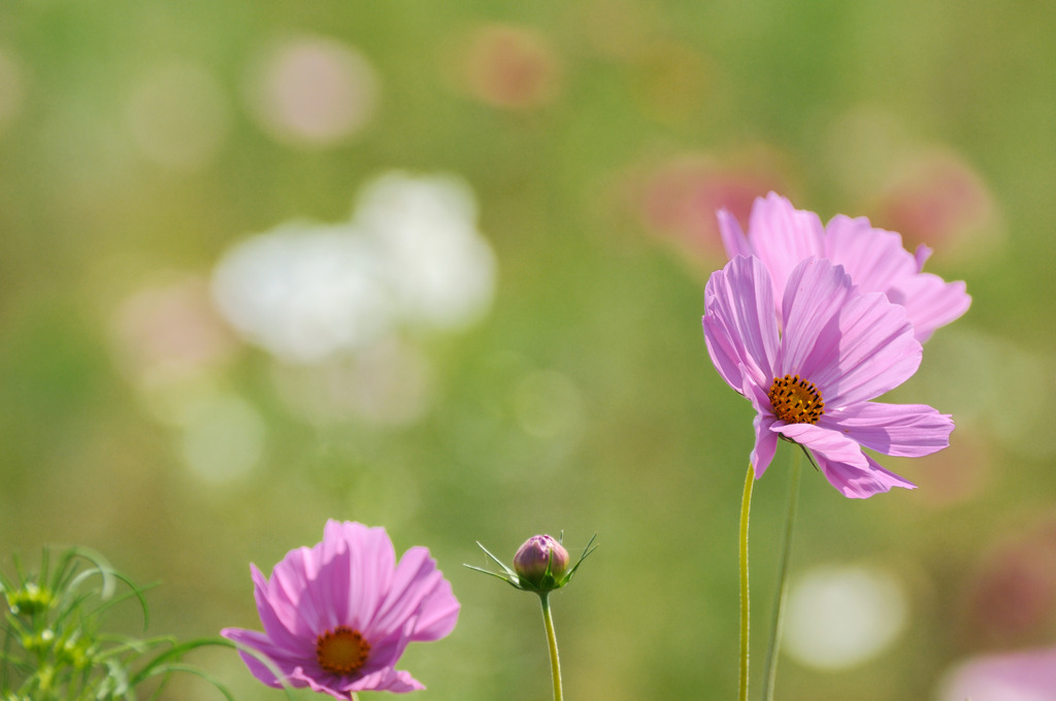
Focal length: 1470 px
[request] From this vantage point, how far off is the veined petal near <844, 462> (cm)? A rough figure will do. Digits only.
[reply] 34
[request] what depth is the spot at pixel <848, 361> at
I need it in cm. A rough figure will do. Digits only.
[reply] 37
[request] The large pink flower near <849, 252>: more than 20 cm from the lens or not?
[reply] yes
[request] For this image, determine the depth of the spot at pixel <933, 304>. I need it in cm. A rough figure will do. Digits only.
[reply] 40
